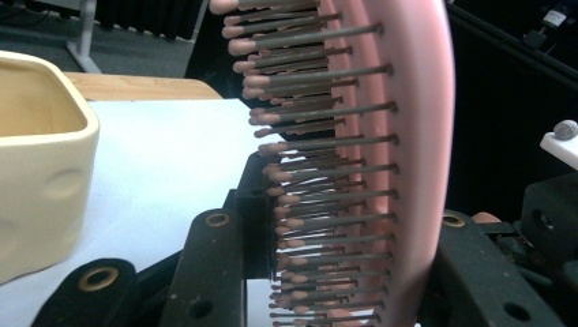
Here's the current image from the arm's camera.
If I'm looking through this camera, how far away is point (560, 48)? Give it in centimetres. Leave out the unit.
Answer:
74.4
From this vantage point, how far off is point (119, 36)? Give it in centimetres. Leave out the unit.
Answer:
189.9
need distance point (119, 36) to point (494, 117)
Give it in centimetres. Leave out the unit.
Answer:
210.8
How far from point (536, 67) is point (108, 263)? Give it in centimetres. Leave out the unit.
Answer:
98.5
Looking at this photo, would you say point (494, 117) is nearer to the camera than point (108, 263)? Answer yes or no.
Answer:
No
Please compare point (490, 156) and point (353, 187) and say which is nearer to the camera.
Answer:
point (353, 187)
